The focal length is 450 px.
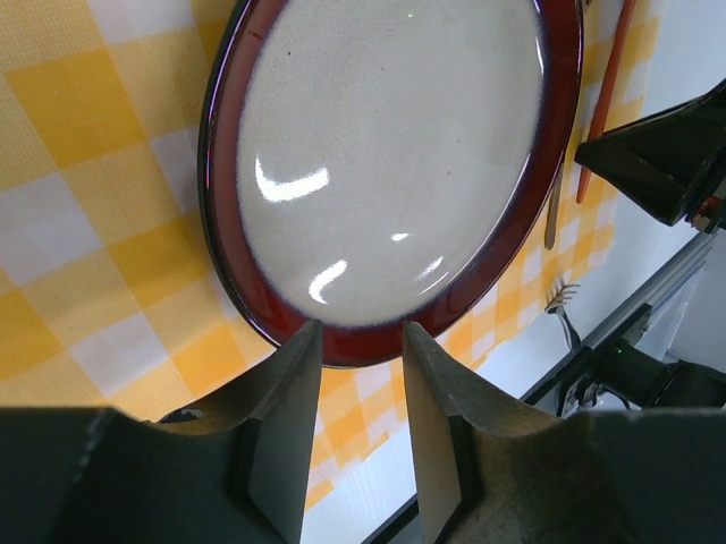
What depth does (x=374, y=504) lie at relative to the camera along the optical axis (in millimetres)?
357

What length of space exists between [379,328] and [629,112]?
0.825ft

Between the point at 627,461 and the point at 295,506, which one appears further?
the point at 295,506

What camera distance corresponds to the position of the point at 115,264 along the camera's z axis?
0.473 ft

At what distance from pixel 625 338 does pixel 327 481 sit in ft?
1.54

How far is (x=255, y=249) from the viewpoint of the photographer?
0.17 meters

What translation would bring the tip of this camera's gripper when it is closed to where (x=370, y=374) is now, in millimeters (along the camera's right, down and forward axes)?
(4, 39, 112)

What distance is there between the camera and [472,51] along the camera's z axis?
0.623 feet

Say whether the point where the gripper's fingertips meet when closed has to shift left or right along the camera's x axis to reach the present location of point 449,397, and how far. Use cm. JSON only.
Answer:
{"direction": "right", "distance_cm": 1.8}

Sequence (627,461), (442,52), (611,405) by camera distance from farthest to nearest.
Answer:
(611,405) → (442,52) → (627,461)

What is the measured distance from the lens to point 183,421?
0.07m

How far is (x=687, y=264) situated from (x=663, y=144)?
0.51 metres

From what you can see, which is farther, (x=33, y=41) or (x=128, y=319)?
(x=128, y=319)

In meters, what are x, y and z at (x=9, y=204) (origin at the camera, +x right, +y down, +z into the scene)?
(-0.097, -0.020, 0.120)

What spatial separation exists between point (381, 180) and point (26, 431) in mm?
171

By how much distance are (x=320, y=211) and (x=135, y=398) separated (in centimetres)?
10.2

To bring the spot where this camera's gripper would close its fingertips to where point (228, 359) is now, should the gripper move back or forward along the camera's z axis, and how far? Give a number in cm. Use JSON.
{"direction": "forward", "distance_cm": 4.1}

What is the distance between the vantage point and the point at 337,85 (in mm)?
158

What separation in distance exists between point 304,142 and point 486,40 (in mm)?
97

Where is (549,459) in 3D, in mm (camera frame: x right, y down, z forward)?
(17, 17, 41)

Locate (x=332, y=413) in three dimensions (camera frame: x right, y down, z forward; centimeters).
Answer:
(-1.9, 7.7, 25.5)

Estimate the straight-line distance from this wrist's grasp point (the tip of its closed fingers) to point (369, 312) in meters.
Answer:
0.08

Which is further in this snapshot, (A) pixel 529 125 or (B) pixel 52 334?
(A) pixel 529 125

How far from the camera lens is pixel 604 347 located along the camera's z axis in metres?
0.54

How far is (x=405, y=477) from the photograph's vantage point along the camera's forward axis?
370mm

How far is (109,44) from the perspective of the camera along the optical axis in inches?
4.67

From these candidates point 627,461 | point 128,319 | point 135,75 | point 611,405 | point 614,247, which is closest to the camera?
point 627,461
